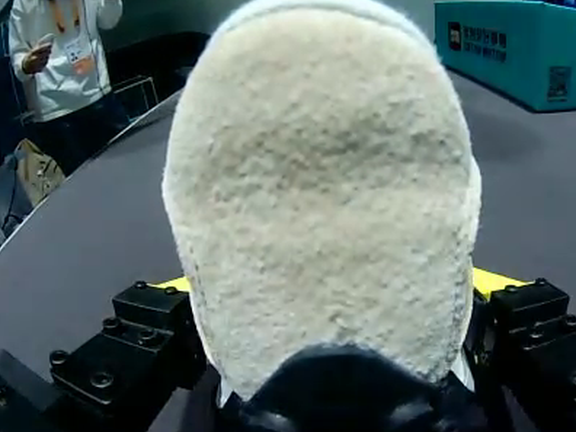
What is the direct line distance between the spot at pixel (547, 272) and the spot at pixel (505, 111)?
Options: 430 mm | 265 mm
265 mm
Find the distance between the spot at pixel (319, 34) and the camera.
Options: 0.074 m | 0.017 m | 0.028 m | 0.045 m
0.045 m
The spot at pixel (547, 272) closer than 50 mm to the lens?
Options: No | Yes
No
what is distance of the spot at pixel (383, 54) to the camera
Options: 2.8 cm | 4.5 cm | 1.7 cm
4.5 cm
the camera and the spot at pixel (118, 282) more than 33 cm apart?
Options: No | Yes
No
